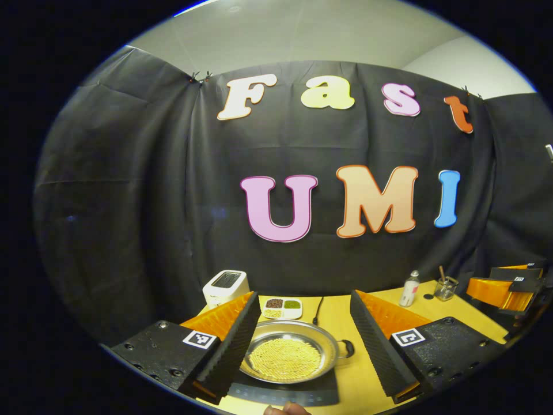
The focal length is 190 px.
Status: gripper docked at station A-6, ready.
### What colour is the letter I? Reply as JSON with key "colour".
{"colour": "blue"}

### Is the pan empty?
No, it isn't.

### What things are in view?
Letters, black curtain, pan, white appliance, divided dish, bottle, gripper jaws

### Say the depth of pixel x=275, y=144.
68.8 cm

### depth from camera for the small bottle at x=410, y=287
48.7 cm

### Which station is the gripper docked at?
A-6

